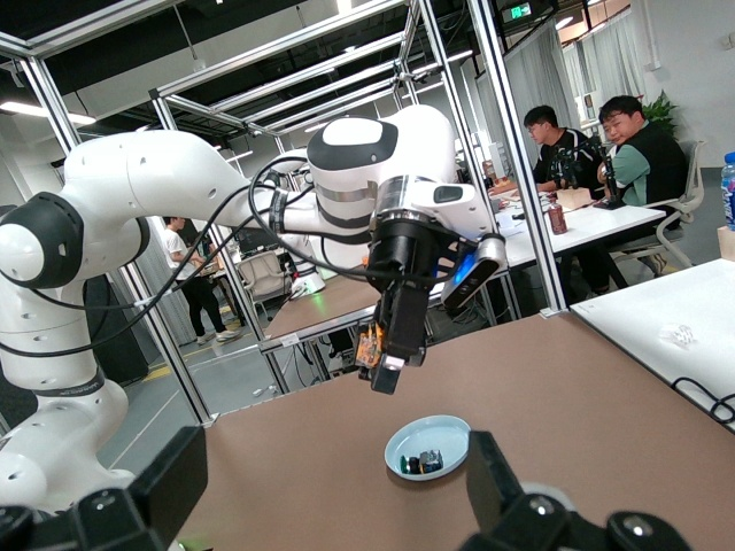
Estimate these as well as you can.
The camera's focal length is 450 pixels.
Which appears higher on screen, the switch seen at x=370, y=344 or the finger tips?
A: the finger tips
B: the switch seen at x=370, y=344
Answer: B
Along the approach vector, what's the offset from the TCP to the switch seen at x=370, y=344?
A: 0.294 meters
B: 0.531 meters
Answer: A
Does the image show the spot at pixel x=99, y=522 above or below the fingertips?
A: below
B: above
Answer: A
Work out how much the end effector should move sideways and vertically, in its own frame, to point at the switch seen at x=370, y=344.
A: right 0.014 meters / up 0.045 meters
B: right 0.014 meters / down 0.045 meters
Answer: B
